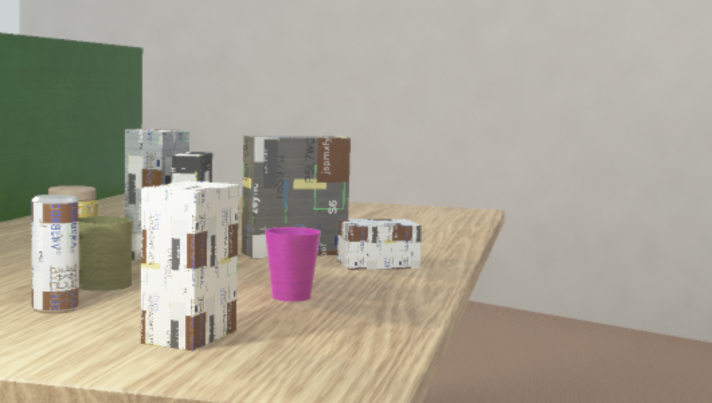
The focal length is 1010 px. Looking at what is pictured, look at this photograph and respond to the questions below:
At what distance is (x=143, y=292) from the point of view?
1.035 meters

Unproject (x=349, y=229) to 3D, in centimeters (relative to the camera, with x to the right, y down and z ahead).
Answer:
(-0.9, 4.1, 149.5)

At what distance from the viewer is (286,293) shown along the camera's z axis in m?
1.267

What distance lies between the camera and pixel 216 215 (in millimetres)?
1048

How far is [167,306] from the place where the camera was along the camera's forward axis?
1026 millimetres

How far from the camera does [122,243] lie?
51.38 inches

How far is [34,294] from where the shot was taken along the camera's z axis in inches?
45.73

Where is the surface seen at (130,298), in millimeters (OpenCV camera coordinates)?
(-281, 122, 1254)

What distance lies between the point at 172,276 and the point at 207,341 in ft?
0.268

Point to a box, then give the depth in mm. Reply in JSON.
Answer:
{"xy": [294, 188], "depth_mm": 1587}

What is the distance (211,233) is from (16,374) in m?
0.237

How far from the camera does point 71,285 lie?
3.825ft

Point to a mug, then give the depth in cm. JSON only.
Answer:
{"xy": [105, 253], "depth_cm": 129.2}

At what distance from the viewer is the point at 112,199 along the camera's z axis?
2287mm

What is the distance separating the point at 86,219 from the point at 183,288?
15.02 inches

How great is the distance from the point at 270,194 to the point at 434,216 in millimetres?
658
